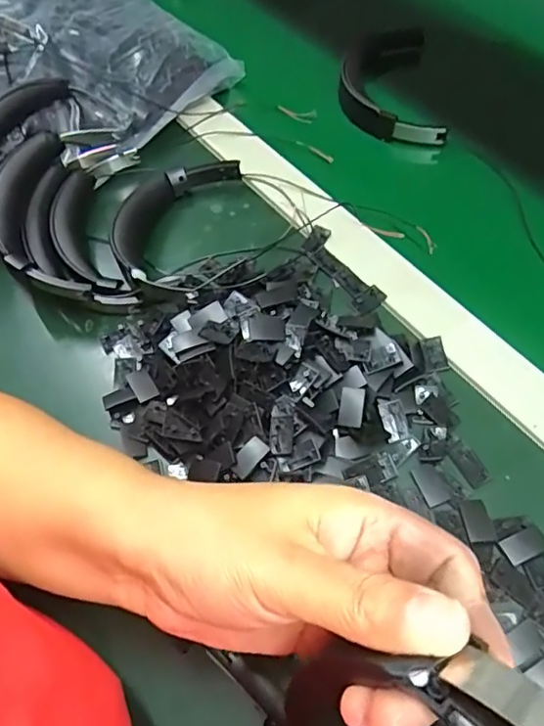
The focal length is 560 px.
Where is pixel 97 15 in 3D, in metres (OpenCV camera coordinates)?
(-0.157, -0.312, 0.506)

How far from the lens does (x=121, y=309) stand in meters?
0.426

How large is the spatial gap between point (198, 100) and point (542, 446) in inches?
16.48

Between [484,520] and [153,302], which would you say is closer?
[484,520]

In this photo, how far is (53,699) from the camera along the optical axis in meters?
0.202

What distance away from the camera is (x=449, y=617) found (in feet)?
0.530

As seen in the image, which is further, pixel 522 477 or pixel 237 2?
pixel 237 2

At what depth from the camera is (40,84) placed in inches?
17.00

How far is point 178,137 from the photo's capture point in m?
0.524

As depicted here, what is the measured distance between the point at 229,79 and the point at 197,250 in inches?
7.80

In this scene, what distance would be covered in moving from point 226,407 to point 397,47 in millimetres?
431

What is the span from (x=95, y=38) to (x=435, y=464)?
17.77 inches

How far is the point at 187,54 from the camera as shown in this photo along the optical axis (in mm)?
518

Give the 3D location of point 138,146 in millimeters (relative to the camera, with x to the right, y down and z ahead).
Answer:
(-119, -194, 504)

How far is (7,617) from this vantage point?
0.220 metres

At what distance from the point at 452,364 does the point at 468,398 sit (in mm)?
27

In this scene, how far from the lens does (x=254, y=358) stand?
36.8 centimetres

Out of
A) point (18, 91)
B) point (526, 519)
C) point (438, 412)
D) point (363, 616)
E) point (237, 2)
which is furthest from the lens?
point (237, 2)

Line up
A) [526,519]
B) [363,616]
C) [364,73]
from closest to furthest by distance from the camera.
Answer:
[363,616]
[526,519]
[364,73]

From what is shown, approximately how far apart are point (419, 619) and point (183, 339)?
26.4 cm

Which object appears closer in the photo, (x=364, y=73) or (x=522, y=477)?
(x=522, y=477)

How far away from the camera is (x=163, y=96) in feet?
1.677

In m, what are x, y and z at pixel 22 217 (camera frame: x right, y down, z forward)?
(-0.191, -0.112, 0.433)
